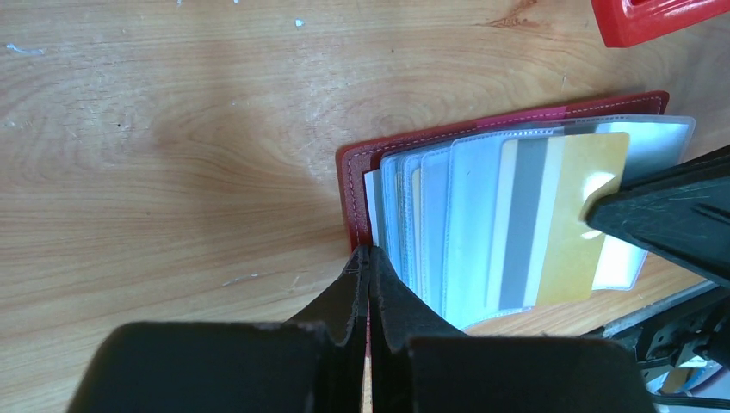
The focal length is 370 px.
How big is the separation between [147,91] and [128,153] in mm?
19

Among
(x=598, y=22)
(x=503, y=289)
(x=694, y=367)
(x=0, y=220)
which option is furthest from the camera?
(x=694, y=367)

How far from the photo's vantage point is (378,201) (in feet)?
0.47

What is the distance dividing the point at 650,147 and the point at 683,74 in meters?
0.07

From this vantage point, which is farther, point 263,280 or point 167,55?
point 263,280

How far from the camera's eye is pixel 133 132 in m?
0.10

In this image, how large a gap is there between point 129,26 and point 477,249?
0.467ft

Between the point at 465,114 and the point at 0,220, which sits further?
the point at 465,114

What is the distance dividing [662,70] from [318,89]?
17.7 cm

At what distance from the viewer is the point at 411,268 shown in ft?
0.51

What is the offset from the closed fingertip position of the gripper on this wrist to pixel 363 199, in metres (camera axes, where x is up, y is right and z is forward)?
(0.022, -0.002, -0.007)

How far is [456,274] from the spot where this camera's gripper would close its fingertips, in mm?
42

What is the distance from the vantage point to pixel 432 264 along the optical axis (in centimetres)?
15.8

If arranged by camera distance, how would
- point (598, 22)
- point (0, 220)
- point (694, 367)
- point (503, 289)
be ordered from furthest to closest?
1. point (694, 367)
2. point (503, 289)
3. point (598, 22)
4. point (0, 220)

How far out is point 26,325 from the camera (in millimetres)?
114

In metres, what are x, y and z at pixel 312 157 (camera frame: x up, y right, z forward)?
(0.019, -0.020, 0.130)

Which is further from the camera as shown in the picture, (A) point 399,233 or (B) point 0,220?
(A) point 399,233

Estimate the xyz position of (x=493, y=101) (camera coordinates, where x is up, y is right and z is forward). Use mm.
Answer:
(44, 49, 150)

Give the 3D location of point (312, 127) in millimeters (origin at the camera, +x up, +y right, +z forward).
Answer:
(28, -20, 125)

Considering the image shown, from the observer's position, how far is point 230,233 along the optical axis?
129 millimetres

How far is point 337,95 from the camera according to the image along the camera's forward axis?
12.4 cm

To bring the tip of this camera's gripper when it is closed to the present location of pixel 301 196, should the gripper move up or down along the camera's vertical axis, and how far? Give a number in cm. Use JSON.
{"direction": "up", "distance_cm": 2.2}

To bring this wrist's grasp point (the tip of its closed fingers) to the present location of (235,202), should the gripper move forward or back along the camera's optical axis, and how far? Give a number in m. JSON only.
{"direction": "back", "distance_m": 0.024}

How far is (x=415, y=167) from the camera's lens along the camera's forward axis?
0.14 metres

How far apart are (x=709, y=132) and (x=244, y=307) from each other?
278 millimetres

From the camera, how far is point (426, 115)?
0.14 meters

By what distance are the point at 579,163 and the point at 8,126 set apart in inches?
7.38
